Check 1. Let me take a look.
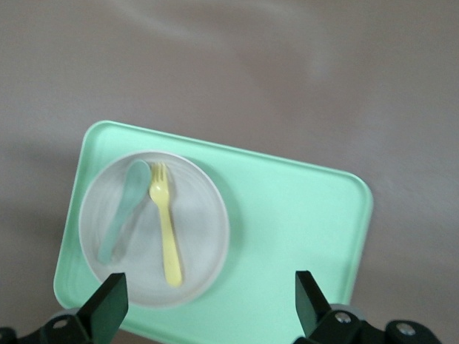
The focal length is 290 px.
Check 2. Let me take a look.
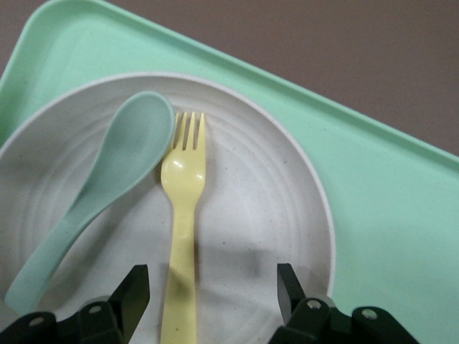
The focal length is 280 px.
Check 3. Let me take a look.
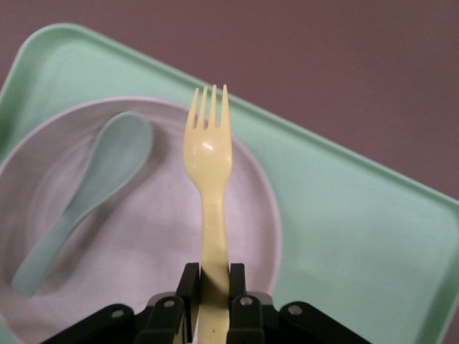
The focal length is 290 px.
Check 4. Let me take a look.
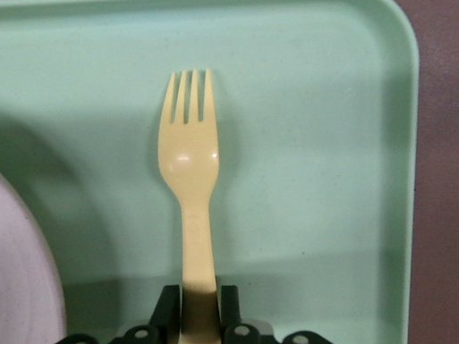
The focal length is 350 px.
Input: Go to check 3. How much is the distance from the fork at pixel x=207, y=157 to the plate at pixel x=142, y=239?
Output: Around 107 mm, point to point.
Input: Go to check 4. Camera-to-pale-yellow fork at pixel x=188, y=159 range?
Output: I'd say 139 mm.
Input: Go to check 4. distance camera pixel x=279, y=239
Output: Its depth is about 161 mm.
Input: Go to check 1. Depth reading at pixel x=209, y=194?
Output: The depth is 362 mm.
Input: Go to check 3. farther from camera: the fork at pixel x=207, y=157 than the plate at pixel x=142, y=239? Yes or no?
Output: No.
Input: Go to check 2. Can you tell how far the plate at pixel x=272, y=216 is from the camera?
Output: The depth is 171 mm.
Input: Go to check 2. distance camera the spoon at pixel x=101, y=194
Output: Its depth is about 151 mm.
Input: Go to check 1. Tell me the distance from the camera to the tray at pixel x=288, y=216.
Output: The tray at pixel x=288, y=216 sits about 351 mm away.
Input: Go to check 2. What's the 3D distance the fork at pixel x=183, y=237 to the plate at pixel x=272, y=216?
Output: They're about 55 mm apart.
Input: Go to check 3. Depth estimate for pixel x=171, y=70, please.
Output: Approximately 206 mm.
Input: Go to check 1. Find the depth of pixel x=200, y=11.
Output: Maybe 376 mm.
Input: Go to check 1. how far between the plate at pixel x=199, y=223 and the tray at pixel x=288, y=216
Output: About 112 mm.
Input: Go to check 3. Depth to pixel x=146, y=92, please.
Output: Around 214 mm.
